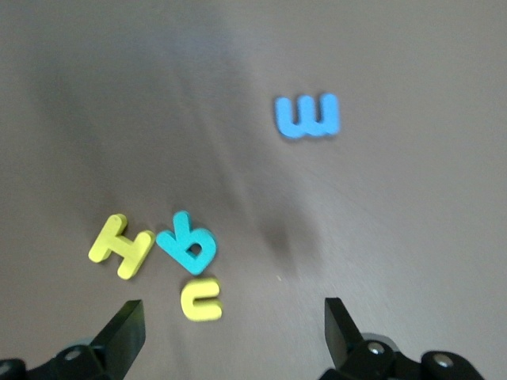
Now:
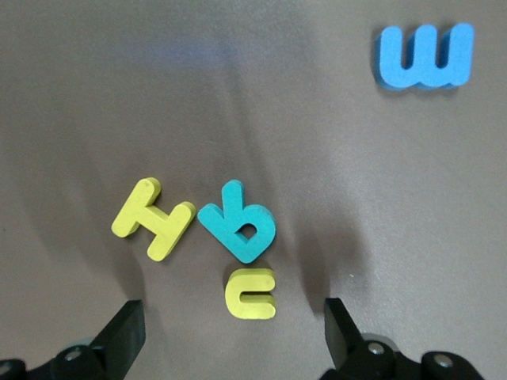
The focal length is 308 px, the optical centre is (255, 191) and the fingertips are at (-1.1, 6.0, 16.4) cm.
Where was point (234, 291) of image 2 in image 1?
[188, 298]
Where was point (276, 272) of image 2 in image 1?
[220, 280]
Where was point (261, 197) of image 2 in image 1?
[203, 222]
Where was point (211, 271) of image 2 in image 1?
[169, 284]
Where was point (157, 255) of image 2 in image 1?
[125, 274]
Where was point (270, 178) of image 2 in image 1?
[209, 207]
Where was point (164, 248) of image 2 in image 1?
[131, 268]
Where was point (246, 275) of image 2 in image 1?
[197, 284]
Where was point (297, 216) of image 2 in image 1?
[232, 234]
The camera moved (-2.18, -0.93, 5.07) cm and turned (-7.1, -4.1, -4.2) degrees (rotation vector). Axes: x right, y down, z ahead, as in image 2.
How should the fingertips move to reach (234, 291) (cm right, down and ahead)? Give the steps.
Same point in image 1: (188, 298)
Lens distortion: small
Without the rotation = (188, 298) rotated by (7.1, 4.1, 4.2) degrees = (207, 252)
Disparity in y = 252 - 291 = -39 px
Pixels from centre = 252 - 191 = 61 px
Depth = (focal length × move down - pixels from centre × move ahead) / disparity = (308 × (-0.93) - 61 × 5.07) / (-39) = (-286.44 - 309.27) / (-39) = -595.71 / (-39) = 15.3 cm
Right of the camera = (x - centre x) × depth / focal length = (234 - 255) × 15.3 / 308 = -1.0 cm
Down from the camera = (y - centre y) × depth / focal length = (291 - 191) × 15.3 / 308 = 5.0 cm
From the fingertips = (right, down, depth) - fingertips = (-1.0, 5.0, 15.3) - (-1.1, 6.0, 16.4) = (0.1, -1.0, -1.1) cm
Would the fingertips close on that exact spot? maybe
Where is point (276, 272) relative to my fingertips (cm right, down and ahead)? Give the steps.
Same point in image 1: (220, 280)
Lens distortion: small
Without the rotation = (220, 280) rotated by (7.1, 4.1, 4.2) degrees = (238, 238)
Disparity in x = 238 - 276 = -38 px
Pixels from centre = 238 - 255 = -17 px
Depth = (focal length × move right - pixels from centre × move ahead) / disparity = (308 × (-2.18) - (-17) × 5.07) / (-38) = (-671.44 - (-86.19)) / (-38) = -585.25 / (-38) = 15.4 cm
Right of the camera = (x - centre x) × depth / focal length = (276 - 255) × 15.4 / 308 = 1.1 cm
Down from the camera = (y - centre y) × depth / focal length = (272 - 191) × 15.4 / 308 = 4.1 cm
From the fingertips = (right, down, depth) - fingertips = (1.1, 4.1, 15.4) - (-1.1, 6.0, 16.4) = (2.2, -1.9, -1.0) cm
Would the fingertips close on that exact spot? no
